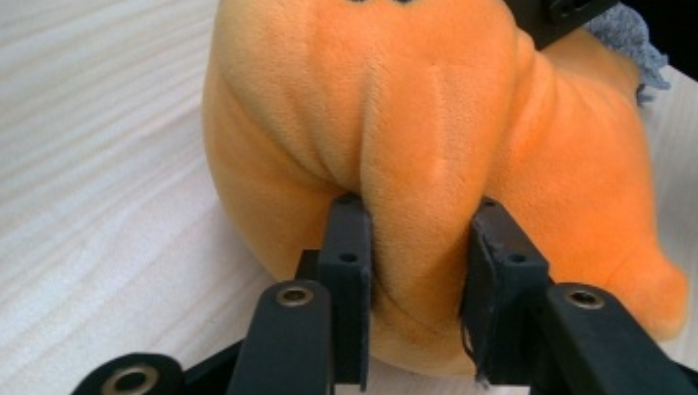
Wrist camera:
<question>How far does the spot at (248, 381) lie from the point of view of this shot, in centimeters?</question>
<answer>5.4</answer>
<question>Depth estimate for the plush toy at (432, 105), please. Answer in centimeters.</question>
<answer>8.5</answer>
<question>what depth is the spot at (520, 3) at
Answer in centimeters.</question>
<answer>12.7</answer>
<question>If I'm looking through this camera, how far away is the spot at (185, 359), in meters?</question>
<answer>0.130</answer>
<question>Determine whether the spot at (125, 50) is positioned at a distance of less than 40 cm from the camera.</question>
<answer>yes</answer>
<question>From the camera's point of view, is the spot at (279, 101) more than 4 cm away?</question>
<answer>yes</answer>
